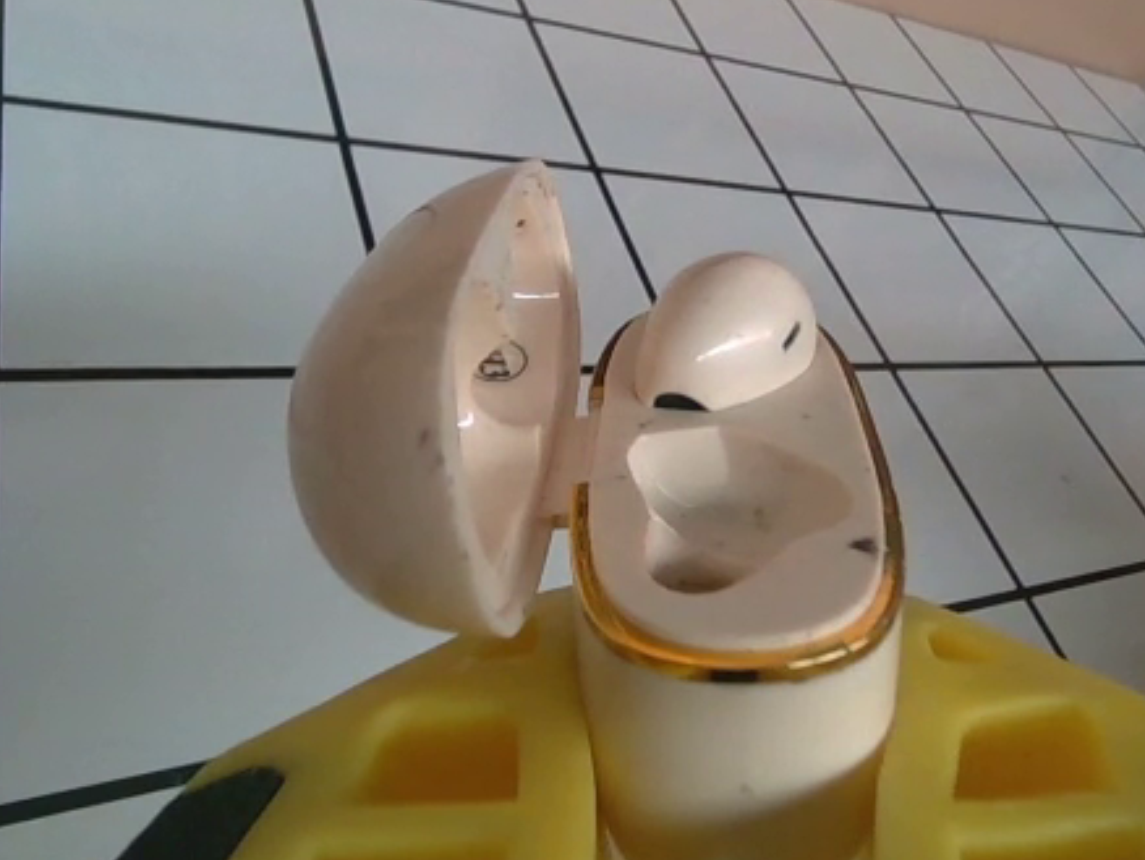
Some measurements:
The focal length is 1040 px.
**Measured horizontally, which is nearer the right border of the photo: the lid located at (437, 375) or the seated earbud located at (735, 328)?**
the seated earbud

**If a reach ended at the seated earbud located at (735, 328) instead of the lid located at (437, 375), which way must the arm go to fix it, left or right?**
left

